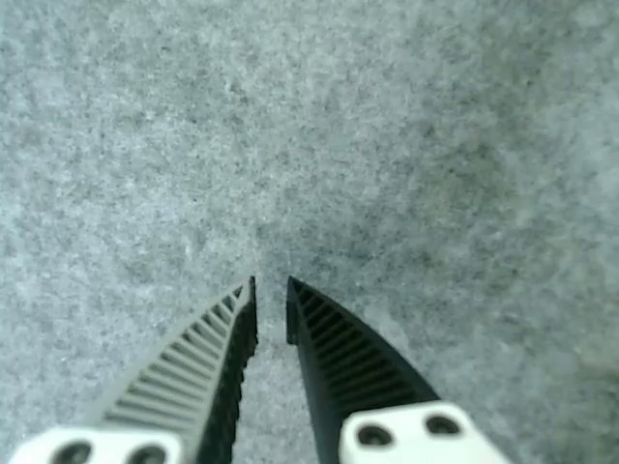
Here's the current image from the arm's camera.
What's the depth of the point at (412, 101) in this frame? 14.4 centimeters
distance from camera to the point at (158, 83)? 15.1 centimeters
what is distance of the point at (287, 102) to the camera 14.8 centimeters
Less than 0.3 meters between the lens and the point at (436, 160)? yes
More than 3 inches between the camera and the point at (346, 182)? yes
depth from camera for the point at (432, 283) 15.2 centimeters
